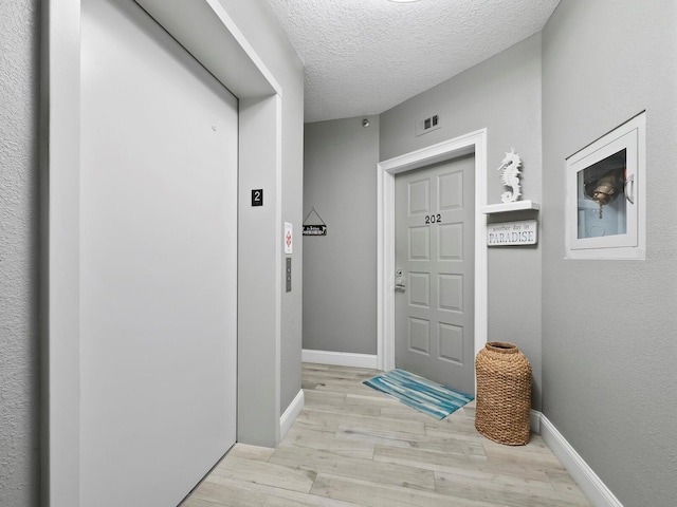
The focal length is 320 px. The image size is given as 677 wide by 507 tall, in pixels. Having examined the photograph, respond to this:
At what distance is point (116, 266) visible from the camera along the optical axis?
1.09 meters

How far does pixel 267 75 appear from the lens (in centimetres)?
167

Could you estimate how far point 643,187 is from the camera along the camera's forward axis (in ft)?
3.89

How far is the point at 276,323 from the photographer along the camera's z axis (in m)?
1.82

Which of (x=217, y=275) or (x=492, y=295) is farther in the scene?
(x=492, y=295)

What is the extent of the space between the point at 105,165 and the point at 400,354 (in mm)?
2764

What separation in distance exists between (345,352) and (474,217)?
1795 mm

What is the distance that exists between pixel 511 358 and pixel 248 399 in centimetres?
157

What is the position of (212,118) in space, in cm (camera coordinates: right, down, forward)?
(-64, -68, 163)

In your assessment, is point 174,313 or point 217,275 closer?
point 174,313

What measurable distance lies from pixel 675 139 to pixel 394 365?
2626 millimetres

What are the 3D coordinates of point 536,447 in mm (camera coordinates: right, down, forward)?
(1147, 1122, 1856)

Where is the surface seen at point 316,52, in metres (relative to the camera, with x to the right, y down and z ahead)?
(-0.15, -1.37, 2.18)

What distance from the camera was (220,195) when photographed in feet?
5.55

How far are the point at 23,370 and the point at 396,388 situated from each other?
248 centimetres

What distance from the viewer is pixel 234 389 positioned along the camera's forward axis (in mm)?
1845

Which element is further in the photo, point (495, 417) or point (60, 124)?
point (495, 417)

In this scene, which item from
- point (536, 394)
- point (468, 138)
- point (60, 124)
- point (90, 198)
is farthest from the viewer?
point (468, 138)

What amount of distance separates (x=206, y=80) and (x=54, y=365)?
143 centimetres

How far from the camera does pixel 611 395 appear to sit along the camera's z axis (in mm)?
1351

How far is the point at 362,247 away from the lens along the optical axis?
10.5 ft

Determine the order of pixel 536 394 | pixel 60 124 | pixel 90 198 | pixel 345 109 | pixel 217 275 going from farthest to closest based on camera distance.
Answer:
pixel 345 109, pixel 536 394, pixel 217 275, pixel 90 198, pixel 60 124

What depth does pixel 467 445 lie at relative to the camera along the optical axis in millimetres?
1878
